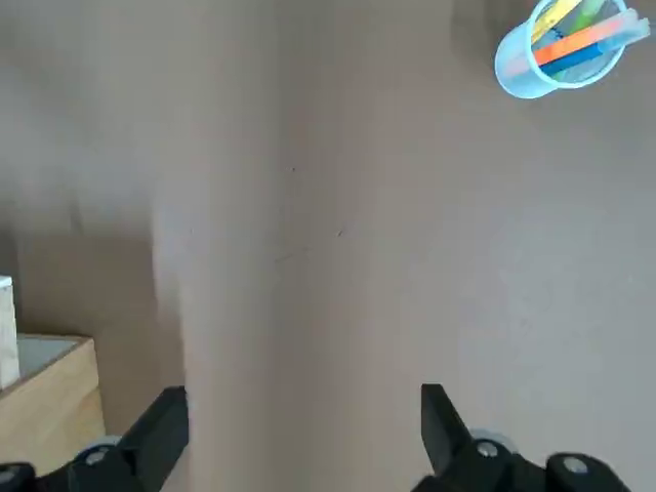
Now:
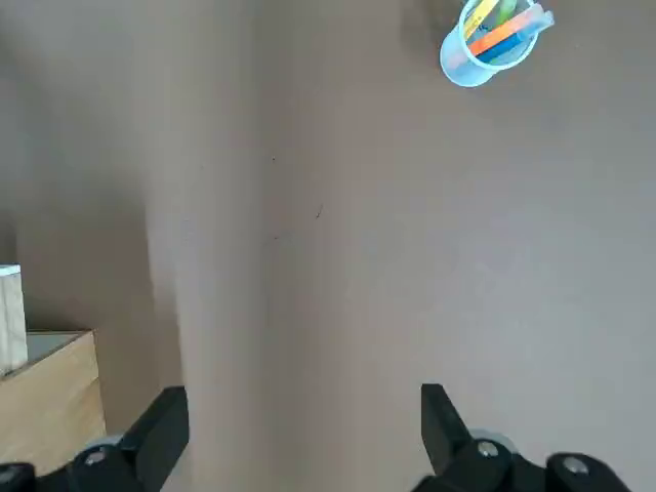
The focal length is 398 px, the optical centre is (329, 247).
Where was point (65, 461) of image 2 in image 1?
on the gripper
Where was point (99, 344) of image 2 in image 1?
[99, 349]
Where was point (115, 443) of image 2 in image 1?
on the gripper
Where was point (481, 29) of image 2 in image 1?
[552, 33]
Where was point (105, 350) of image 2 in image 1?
[105, 357]
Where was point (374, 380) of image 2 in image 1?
[387, 412]
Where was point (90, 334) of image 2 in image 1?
[90, 343]
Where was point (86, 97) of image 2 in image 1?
[90, 86]
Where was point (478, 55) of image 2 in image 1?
[543, 66]
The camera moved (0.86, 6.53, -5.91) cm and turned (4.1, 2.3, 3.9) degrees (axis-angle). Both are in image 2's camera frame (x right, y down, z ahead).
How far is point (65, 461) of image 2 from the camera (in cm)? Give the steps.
Match in image 1: it moves with the camera, so can't triangulate
Estimated depth: about 53.8 cm
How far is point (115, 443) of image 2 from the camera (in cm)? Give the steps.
Match in image 1: it moves with the camera, so can't triangulate
Estimated depth: about 10.6 cm
